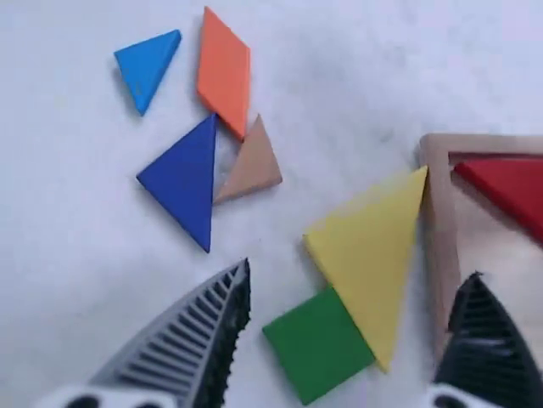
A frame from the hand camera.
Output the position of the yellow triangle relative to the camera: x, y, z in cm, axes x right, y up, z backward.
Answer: [4.7, -1.9, -17.7]
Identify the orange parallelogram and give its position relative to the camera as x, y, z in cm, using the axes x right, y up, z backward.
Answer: [-2.2, 6.4, -18.5]
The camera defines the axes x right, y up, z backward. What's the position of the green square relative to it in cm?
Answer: [2.0, -5.9, -16.4]
